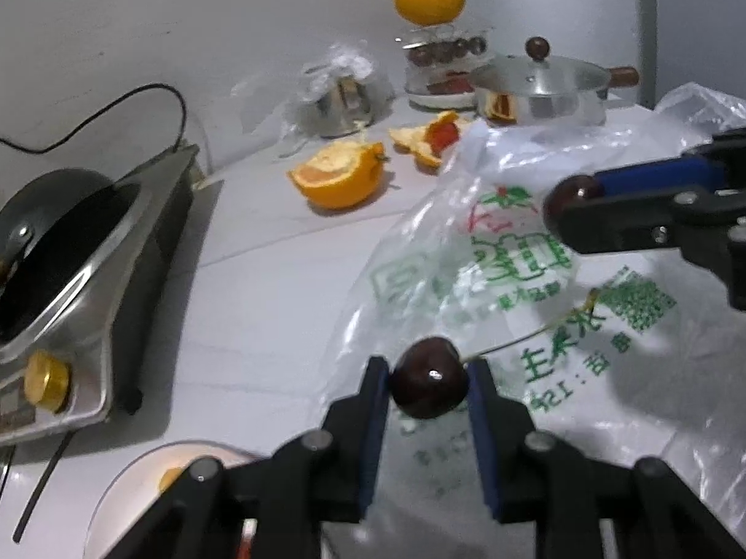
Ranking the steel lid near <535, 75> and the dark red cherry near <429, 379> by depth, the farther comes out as the steel lid.
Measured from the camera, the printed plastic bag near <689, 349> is eighteen centimetres away.
